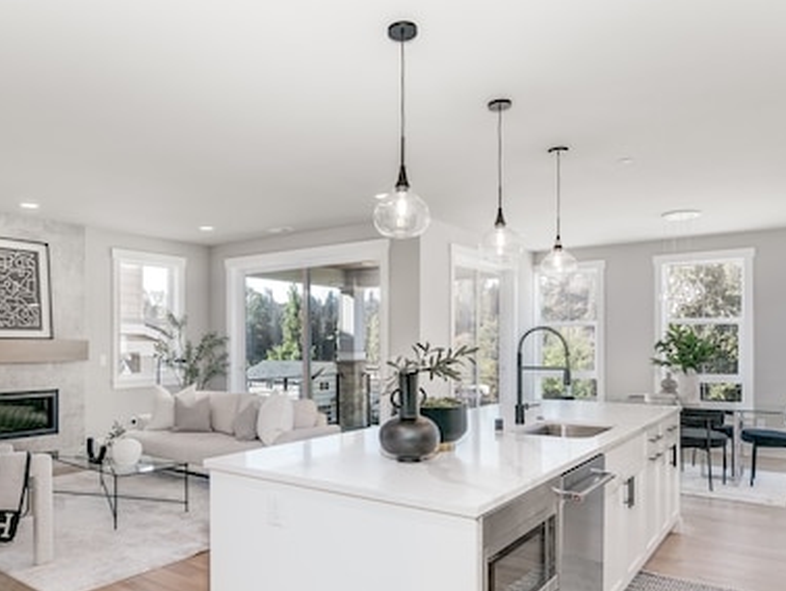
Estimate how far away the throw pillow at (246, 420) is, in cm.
564.5
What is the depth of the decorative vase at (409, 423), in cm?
231.1
